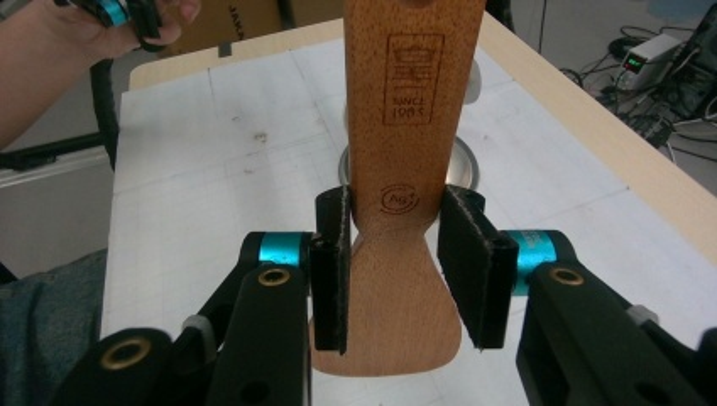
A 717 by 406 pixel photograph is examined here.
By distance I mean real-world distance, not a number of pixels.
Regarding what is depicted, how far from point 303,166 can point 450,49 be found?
342 millimetres

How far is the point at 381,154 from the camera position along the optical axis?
0.281 ft

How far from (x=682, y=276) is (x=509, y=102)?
0.252 m

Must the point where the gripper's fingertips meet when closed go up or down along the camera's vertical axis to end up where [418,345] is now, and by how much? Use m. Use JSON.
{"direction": "down", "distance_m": 0.048}

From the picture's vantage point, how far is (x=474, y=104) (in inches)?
17.91

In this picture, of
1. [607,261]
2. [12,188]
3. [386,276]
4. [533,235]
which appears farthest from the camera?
[12,188]

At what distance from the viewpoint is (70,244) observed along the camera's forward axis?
110.4 centimetres

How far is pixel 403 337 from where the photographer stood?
13.6cm

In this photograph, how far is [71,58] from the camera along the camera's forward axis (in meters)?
0.346

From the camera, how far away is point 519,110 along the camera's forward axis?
0.444 metres

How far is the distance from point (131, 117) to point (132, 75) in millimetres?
125

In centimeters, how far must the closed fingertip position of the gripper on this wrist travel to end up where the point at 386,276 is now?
2.2

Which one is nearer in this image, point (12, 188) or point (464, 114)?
point (464, 114)

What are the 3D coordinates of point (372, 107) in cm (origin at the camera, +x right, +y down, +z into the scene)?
(0.3, -2.1, 8.0)

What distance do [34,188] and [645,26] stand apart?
2612 mm

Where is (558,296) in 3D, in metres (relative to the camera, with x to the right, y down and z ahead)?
(0.033, 0.016, 0.060)

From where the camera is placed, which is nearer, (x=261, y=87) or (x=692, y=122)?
(x=261, y=87)

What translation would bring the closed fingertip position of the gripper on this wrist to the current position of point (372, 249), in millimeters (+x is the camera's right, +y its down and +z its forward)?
(-4, 9, 6)

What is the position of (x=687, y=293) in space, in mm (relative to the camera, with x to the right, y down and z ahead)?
(268, 74, 298)

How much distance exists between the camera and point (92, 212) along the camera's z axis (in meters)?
1.167

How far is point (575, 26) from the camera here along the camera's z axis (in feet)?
5.752

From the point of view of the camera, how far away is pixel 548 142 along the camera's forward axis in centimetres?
40.9

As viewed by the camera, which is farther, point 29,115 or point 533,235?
point 29,115

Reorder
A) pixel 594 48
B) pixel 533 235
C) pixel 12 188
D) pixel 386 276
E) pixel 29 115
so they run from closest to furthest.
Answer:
pixel 533 235 → pixel 386 276 → pixel 29 115 → pixel 12 188 → pixel 594 48

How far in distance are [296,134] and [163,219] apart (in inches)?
6.76

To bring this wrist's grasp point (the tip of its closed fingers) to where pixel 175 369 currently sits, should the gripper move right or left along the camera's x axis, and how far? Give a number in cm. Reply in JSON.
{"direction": "left", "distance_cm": 3.5}

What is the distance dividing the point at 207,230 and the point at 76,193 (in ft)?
3.820
